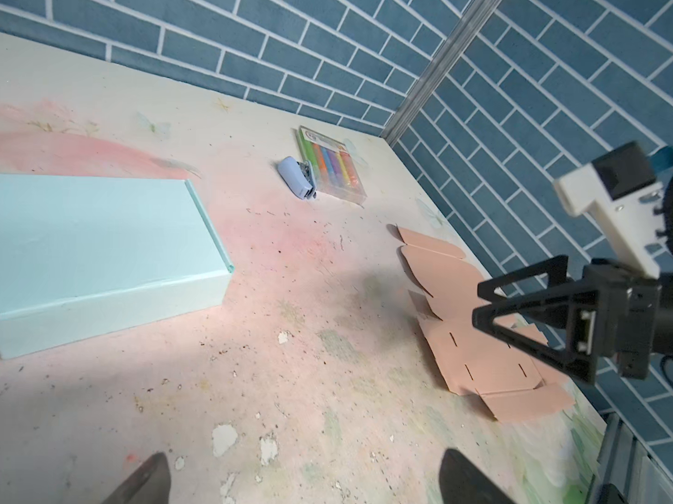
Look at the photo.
Say the depth of the flat pink box blank at (454, 362). (in cm) A rough figure will do. approximately 43cm
More than 30cm between the camera and the point at (604, 92)? Answer yes or no. yes
How far off is the point at (514, 100) from whoever took this picture, in cm? A rough figure will do. approximately 72cm
What's the camera's distance to the point at (94, 365), in cm? A rough figure will do. approximately 19cm
How far from the camera would you say the point at (503, 5) is, in cm? A rough figure will do. approximately 74cm
Please tell me whether the point at (520, 405) or the point at (125, 166) is farther from the camera. the point at (520, 405)
What is the distance between the camera and the point at (118, 182), in cm? A rough figure will do. approximately 24cm
